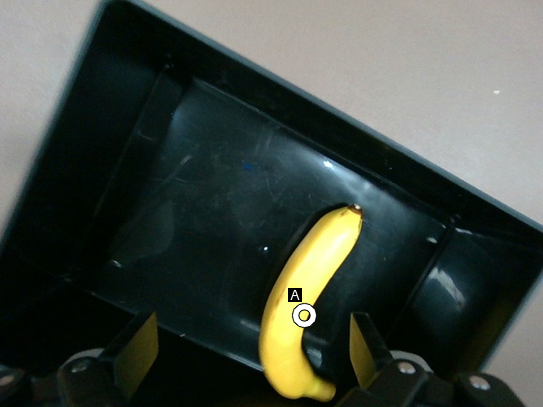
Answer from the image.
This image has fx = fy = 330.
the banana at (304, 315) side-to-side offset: Right by 3.5 cm
